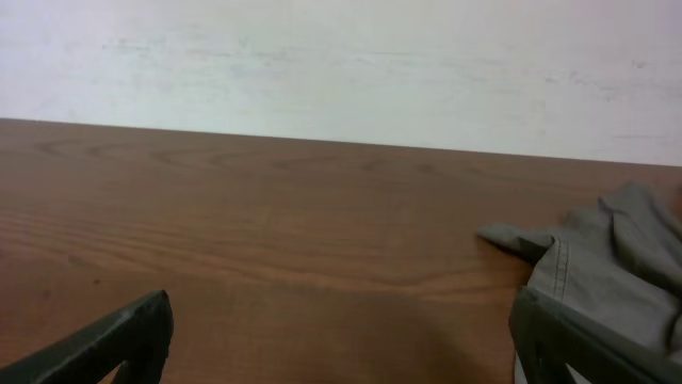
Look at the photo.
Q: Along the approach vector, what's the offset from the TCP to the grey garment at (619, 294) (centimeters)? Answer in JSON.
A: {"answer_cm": 14.8}
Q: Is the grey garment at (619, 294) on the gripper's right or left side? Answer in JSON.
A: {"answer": "right"}
